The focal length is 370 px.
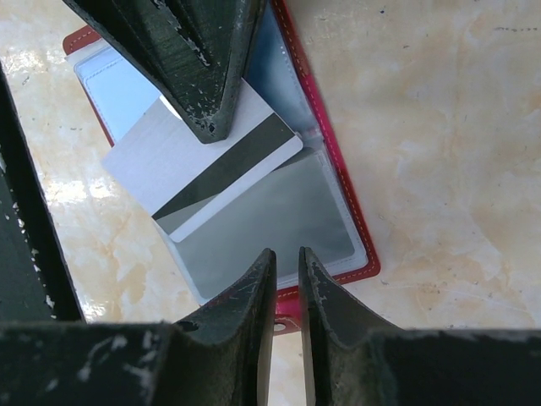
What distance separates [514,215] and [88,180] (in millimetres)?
215

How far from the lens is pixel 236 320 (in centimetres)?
7.8

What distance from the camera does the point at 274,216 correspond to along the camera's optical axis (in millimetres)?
170

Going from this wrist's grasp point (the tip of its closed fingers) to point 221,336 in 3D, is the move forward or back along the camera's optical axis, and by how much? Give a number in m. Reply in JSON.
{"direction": "back", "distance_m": 0.082}

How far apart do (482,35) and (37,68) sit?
0.205m

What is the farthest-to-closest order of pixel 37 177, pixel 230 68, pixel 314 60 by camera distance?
pixel 37 177, pixel 314 60, pixel 230 68

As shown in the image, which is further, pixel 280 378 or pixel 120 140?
pixel 280 378

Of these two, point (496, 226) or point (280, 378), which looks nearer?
point (496, 226)

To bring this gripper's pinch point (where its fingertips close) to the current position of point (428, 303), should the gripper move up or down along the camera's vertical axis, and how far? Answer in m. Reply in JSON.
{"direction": "down", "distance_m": 0.030}

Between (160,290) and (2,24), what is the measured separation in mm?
156

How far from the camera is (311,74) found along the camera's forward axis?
0.158 metres

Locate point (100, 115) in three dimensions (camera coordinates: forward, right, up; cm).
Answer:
(18.4, -8.3, 4.3)

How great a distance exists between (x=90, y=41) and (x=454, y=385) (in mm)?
198

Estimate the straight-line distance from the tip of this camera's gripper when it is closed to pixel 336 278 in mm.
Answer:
43

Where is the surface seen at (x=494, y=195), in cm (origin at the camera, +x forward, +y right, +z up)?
(15.7, 10.1, 0.3)

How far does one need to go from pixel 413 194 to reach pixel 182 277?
0.134 metres

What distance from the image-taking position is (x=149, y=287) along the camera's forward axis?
0.724ft

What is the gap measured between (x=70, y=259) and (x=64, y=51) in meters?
0.118

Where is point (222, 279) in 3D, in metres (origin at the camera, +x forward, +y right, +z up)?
(0.188, -0.024, -0.039)

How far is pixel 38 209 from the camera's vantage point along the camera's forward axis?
0.222 m

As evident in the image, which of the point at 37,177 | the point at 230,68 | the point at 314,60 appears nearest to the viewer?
the point at 230,68

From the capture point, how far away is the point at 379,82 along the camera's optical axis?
0.501ft

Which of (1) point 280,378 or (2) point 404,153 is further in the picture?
(1) point 280,378

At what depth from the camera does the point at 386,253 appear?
0.178 metres

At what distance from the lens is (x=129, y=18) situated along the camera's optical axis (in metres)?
0.123

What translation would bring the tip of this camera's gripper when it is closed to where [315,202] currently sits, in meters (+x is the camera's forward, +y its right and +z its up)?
(0.015, 0.013, 0.022)

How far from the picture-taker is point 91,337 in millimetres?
34
